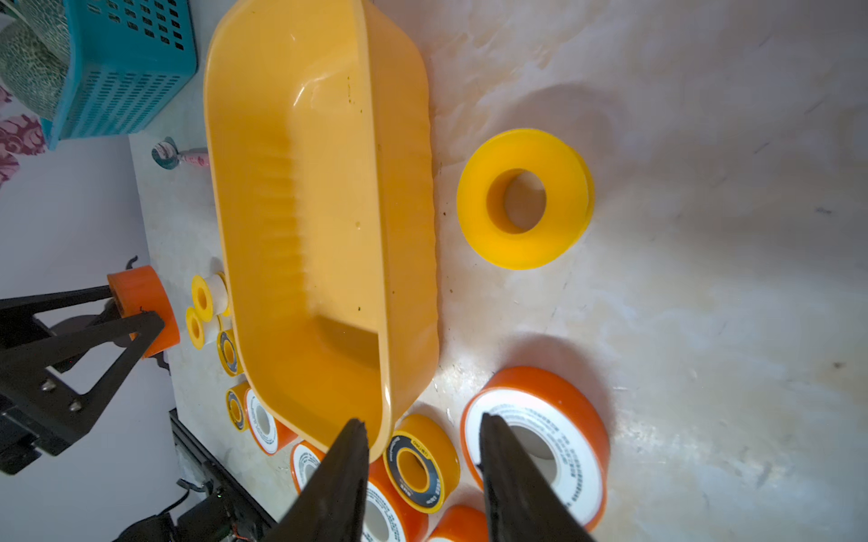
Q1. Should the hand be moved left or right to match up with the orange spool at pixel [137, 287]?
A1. left

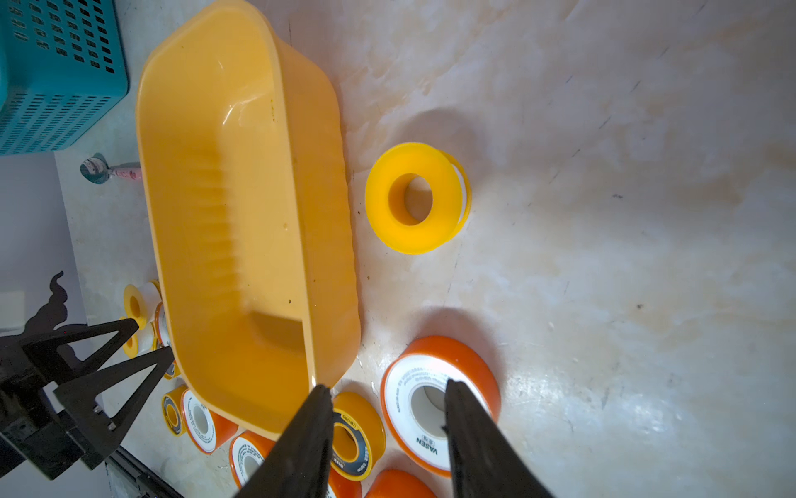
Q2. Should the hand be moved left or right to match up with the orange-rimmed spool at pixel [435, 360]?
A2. right

